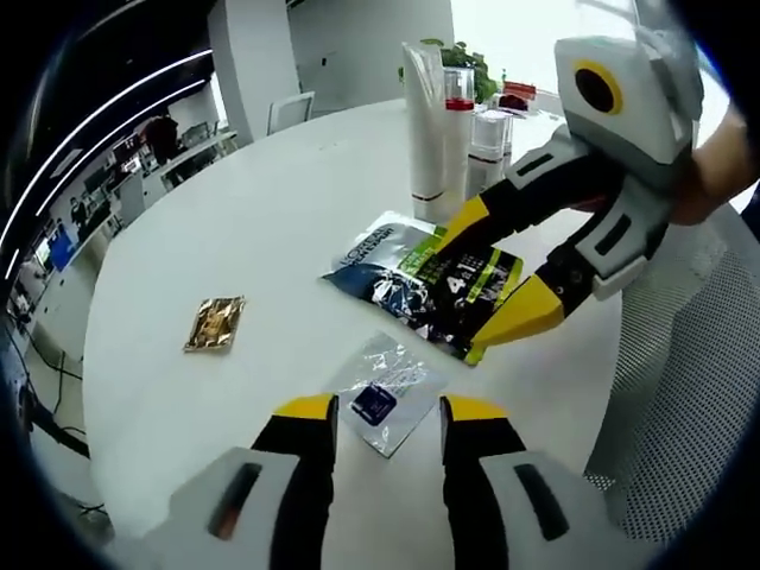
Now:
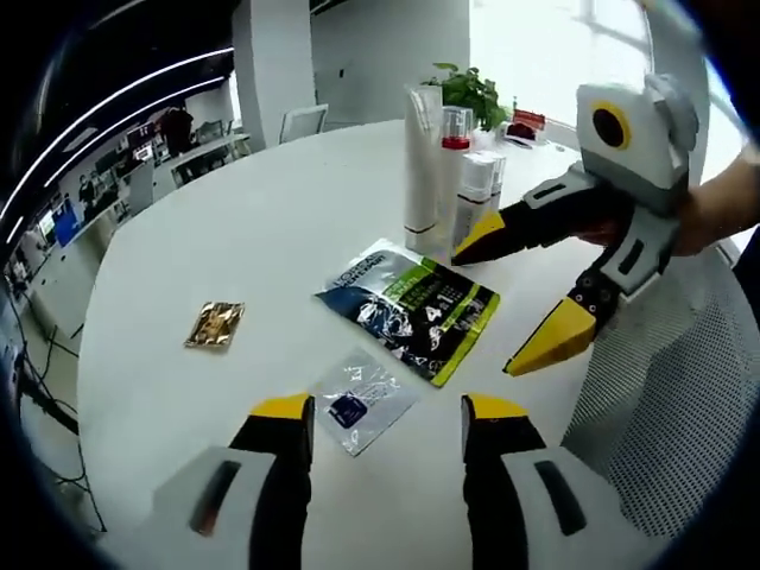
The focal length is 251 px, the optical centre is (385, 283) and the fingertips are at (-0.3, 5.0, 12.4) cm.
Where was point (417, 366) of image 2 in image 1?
[446, 344]
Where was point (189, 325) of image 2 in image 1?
[188, 329]
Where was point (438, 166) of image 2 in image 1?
[443, 129]
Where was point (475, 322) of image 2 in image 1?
[502, 290]
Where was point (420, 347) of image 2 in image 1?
[447, 323]
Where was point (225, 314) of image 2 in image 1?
[224, 311]
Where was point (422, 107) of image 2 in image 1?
[423, 68]
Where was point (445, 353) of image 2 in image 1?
[475, 327]
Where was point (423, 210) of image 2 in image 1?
[431, 176]
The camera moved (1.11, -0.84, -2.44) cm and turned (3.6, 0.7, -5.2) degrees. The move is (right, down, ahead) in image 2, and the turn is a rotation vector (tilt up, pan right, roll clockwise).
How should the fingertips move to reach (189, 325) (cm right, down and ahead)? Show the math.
Match in image 1: (188, 329)
Lens distortion: too large to triangulate
Depth ≈ 22.0 cm
Right of the camera ≈ -22.5 cm
Down from the camera ≈ 4.8 cm
From the fingertips = (right, down, depth) - fingertips = (-22.5, 4.8, 22.0) - (-0.3, 5.0, 12.4) = (-22.2, -0.2, 9.6) cm
Between the fingers? no
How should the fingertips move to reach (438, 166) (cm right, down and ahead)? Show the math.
Match in image 1: (443, 129)
Lens distortion: too large to triangulate
Depth ≈ 23.6 cm
Right of the camera ≈ 5.5 cm
Down from the camera ≈ -12.1 cm
From the fingertips = (right, down, depth) - fingertips = (5.5, -12.1, 23.6) - (-0.3, 5.0, 12.4) = (5.8, -17.1, 11.2) cm
Between the fingers? no
